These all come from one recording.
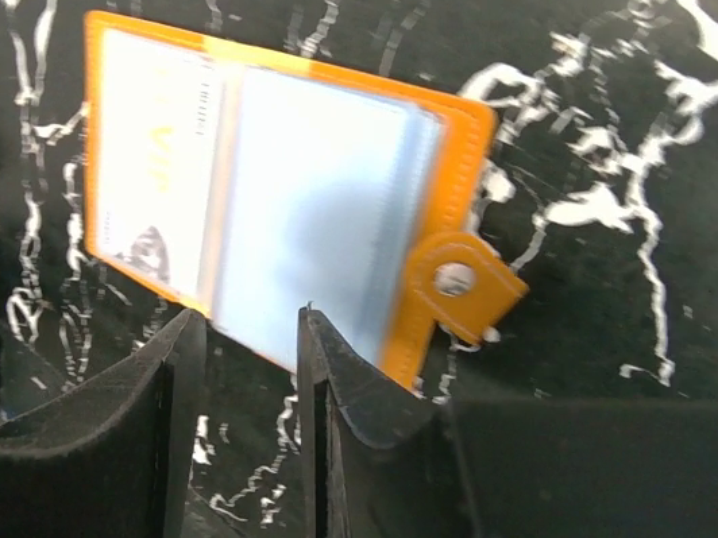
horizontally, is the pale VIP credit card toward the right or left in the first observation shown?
left
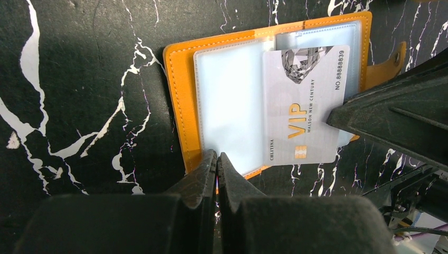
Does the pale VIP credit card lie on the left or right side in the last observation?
right
